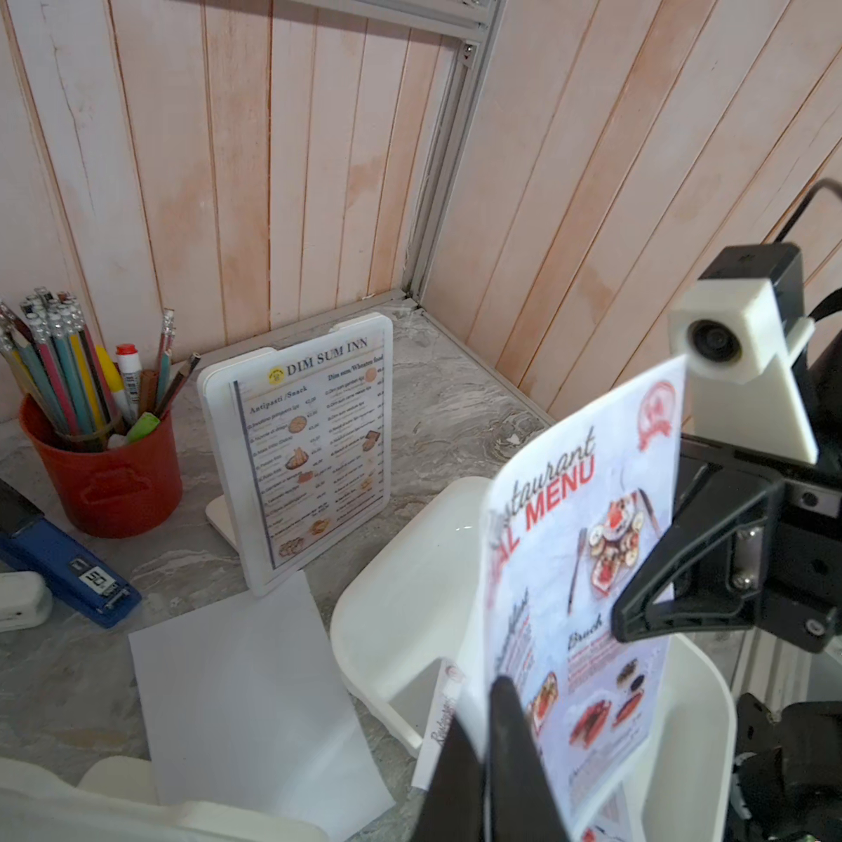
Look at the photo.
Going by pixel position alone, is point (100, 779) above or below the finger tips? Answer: Point (100, 779) appears below the finger tips in the camera image.
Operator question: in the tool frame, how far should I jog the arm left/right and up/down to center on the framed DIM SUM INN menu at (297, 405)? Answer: The sideways and vertical offset from the gripper's axis to the framed DIM SUM INN menu at (297, 405) is 0.149 m to the left and 0.062 m down.
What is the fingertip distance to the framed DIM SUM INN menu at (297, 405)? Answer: Distance from the claw tips to the framed DIM SUM INN menu at (297, 405) is estimated at 0.319 m.
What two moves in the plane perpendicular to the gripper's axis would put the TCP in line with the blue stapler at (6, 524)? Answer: The sideways and vertical offset from the gripper's axis to the blue stapler at (6, 524) is 0.362 m to the left and 0.130 m down.
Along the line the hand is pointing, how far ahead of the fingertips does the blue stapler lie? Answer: Moving straight along its axis, the tool tip reaches the level of the blue stapler after 0.224 m.
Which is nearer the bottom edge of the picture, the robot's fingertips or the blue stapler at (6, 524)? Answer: The robot's fingertips are nearer the bottom of the picture than the blue stapler at (6, 524).
